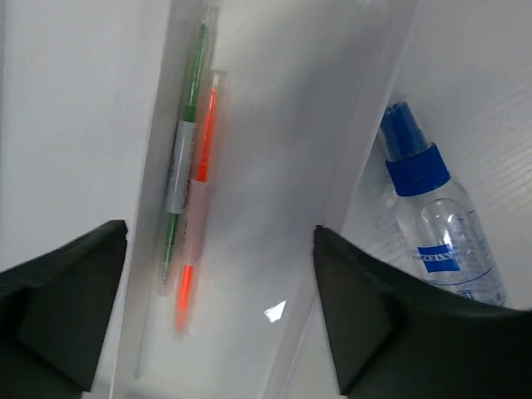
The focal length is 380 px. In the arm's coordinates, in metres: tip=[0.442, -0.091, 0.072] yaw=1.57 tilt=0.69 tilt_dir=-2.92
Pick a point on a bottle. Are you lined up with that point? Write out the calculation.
Bottle: pixel (437, 218)
Spot straight below the gripper: (239, 203)
Offset right in the image: about 0.089 m
Offset up in the image: about 0.003 m
Image right, in the arm's axes = (cos(yaw), sin(yaw)) = (cos(1.57), sin(1.57)) = (0.001, 1.000)
Image up, in the arm's axes = (-sin(yaw), cos(yaw)) = (-1.000, 0.001)
Move = offset right * image right + offset up * image up = 0.089 * (0.001, 1.000) + 0.003 * (-1.000, 0.001) = (-0.003, 0.089) m
New position = tip + move = (0.442, -0.091) + (-0.003, 0.089) = (0.439, -0.002) m
Length of the move = sqrt((-0.003)^2 + 0.089^2) = 0.089 m
Lined up (within 0.02 m)? 0.089 >= 0.02, so no
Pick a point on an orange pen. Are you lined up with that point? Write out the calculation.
Orange pen: pixel (197, 206)
Spot straight below the gripper: (239, 203)
Offset right in the image: about -0.022 m
Offset up in the image: about -0.003 m
Image right, in the arm's axes = (cos(yaw), sin(yaw)) = (cos(1.57), sin(1.57)) = (0.001, 1.000)
Image up, in the arm's axes = (-sin(yaw), cos(yaw)) = (-1.000, 0.001)
Move = offset right * image right + offset up * image up = -0.022 * (0.001, 1.000) + (-0.003) * (-1.000, 0.001) = (0.003, -0.022) m
New position = tip + move = (0.442, -0.091) + (0.003, -0.022) = (0.445, -0.113) m
Length of the move = sqrt(0.003^2 + (-0.022)^2) = 0.022 m
Lined up (within 0.02 m)? 0.022 >= 0.02, so no
